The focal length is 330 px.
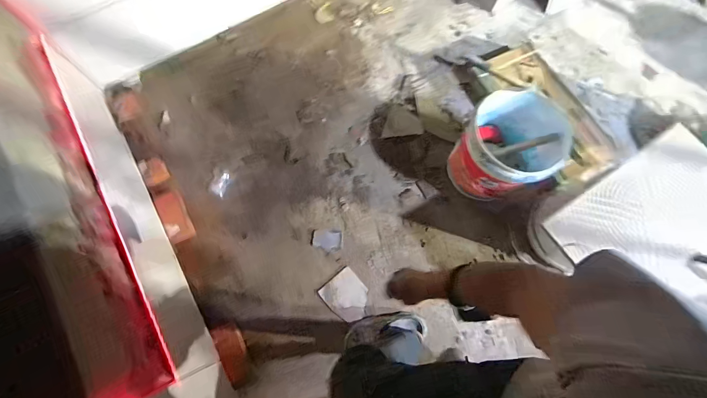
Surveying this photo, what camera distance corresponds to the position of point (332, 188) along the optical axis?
1390 millimetres

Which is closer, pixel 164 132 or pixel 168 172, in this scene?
pixel 168 172

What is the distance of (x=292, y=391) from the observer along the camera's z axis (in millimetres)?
1158

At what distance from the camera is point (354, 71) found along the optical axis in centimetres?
156.9

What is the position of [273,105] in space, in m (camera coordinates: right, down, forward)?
(-0.365, -0.426, 1.497)

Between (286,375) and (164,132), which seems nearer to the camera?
(286,375)

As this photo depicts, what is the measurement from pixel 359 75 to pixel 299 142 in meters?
0.449

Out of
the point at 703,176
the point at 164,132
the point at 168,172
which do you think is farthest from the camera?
the point at 164,132

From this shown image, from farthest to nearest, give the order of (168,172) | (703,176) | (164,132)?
1. (164,132)
2. (168,172)
3. (703,176)

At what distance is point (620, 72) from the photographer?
162.8 centimetres

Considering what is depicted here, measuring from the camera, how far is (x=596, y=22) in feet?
5.321

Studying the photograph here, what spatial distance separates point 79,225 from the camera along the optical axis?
2.841 feet

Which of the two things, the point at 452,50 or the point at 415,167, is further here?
the point at 452,50

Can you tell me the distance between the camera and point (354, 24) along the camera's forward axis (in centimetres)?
162.0

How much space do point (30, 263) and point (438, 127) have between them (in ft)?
4.510

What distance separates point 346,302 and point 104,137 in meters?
1.139

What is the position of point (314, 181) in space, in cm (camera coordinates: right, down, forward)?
(-16.5, -7.2, 139.5)

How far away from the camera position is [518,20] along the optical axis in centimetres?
166.4

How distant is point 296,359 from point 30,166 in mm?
972

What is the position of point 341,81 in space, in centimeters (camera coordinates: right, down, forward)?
(-5.9, -55.5, 155.3)

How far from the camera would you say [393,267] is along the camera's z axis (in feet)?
4.181

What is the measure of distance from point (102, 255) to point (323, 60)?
1.221 m

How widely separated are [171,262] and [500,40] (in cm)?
182.3
